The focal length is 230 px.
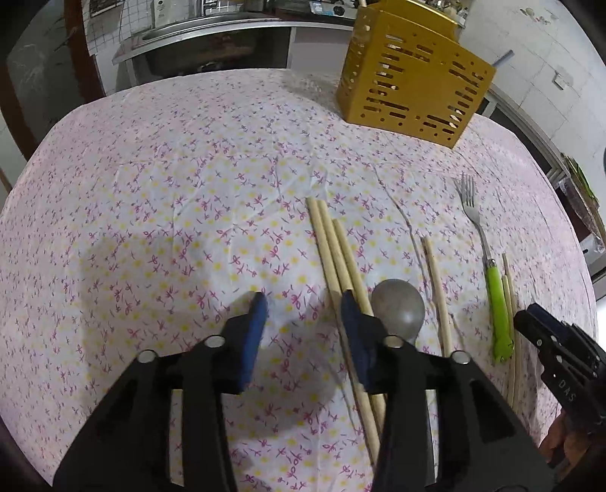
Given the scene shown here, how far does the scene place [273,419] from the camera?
93mm

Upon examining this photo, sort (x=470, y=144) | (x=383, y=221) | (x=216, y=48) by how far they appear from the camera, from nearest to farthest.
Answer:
(x=383, y=221) → (x=470, y=144) → (x=216, y=48)

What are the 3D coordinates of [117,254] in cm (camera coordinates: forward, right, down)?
(11.9, -12.3, 0.9)

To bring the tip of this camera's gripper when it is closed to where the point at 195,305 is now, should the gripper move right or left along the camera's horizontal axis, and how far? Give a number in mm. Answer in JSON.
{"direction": "left", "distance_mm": 59}

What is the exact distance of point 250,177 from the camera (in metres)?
0.162

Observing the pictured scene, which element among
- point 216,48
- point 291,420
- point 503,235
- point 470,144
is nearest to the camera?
point 291,420

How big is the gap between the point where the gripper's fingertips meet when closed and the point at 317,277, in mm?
17

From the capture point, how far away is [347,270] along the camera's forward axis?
13.9 centimetres

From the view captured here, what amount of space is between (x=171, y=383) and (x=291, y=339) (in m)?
0.066

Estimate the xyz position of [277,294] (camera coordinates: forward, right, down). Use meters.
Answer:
(0.126, -0.014, 0.029)

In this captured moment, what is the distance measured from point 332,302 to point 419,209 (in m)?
0.108

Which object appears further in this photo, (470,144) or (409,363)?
(470,144)

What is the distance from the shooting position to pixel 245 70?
0.865 feet

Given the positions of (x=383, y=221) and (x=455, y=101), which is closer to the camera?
(x=383, y=221)

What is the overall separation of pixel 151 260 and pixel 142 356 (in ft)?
0.250

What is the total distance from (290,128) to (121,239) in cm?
17.0

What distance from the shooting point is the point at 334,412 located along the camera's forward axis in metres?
0.098

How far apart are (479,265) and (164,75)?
3.223 ft

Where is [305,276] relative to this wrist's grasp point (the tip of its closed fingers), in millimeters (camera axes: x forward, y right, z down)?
(2, 2, -14)

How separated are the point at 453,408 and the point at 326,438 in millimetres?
76

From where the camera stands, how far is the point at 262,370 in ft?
0.345

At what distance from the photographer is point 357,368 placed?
84 mm

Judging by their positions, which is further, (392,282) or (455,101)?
(455,101)

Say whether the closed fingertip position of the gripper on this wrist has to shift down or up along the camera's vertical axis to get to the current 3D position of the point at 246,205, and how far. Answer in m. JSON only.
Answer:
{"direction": "up", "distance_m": 0.058}

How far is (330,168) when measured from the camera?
177 mm

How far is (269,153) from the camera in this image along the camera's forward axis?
17.6cm

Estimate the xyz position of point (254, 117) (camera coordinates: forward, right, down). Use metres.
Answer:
(0.200, -0.047, -0.119)
